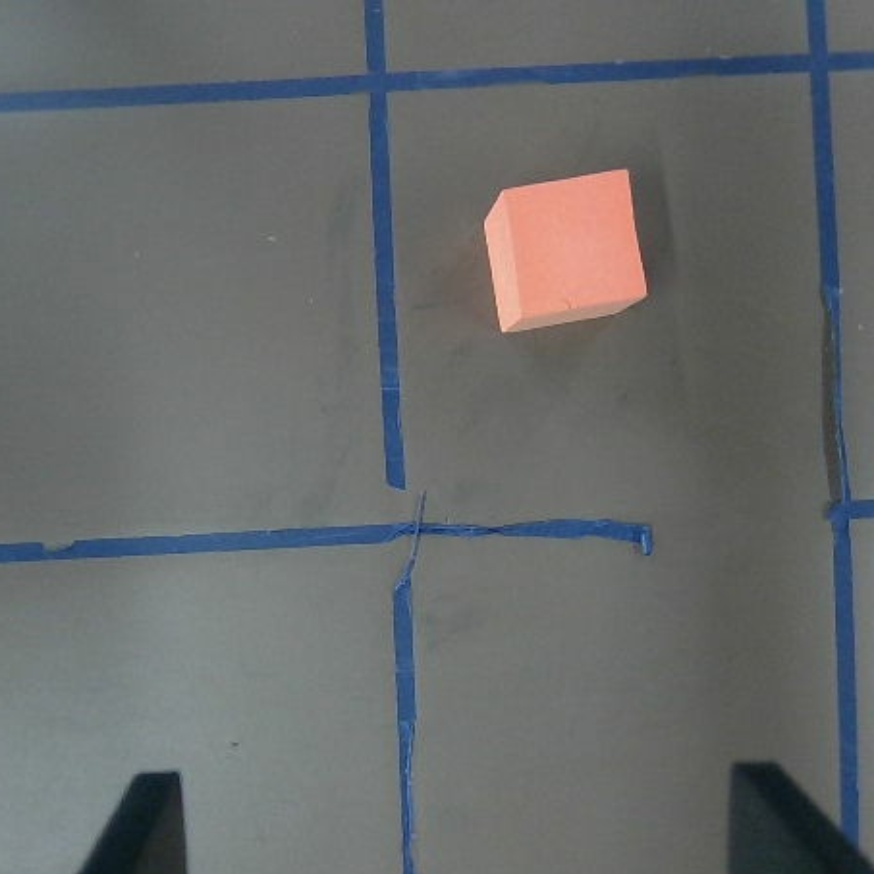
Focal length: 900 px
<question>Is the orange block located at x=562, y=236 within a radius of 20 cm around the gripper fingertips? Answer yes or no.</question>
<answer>no</answer>
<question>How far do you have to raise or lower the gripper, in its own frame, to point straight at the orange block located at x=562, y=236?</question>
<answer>13.7 cm up</answer>
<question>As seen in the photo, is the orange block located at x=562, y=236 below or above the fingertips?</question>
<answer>above</answer>
